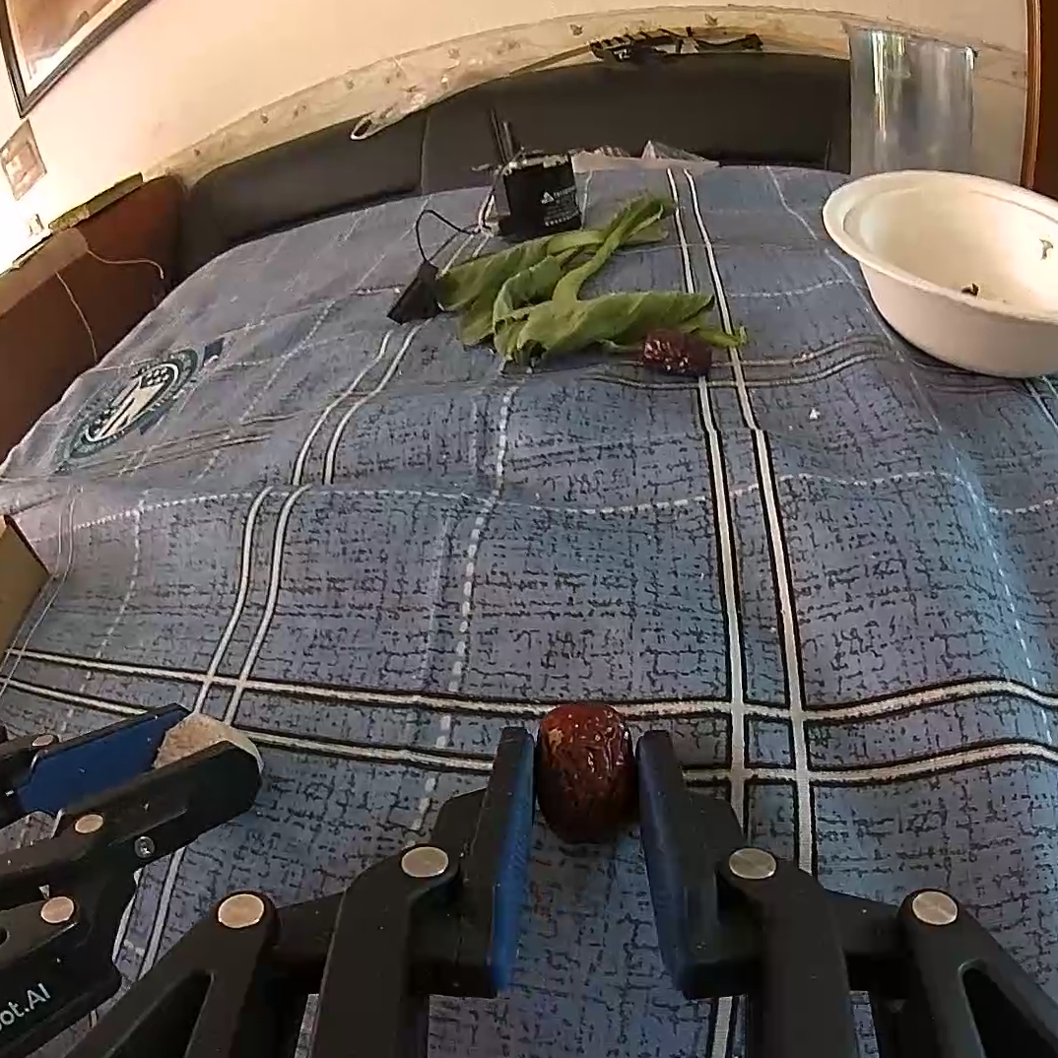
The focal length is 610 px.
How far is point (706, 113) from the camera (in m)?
0.87
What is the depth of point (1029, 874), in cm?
9.4
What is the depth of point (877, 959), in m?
0.06
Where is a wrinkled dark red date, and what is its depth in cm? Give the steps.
Position in the image: (584, 778)
Endpoints: (585, 703), (585, 840)
Apparent span = 840 - 703 = 137 px
Real span ≈ 2.8 cm
Depth = focal length × real span / apparent span = 610 × 2.8 / 137 = 12.5 cm
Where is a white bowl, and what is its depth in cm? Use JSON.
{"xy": [989, 276], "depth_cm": 22.5}
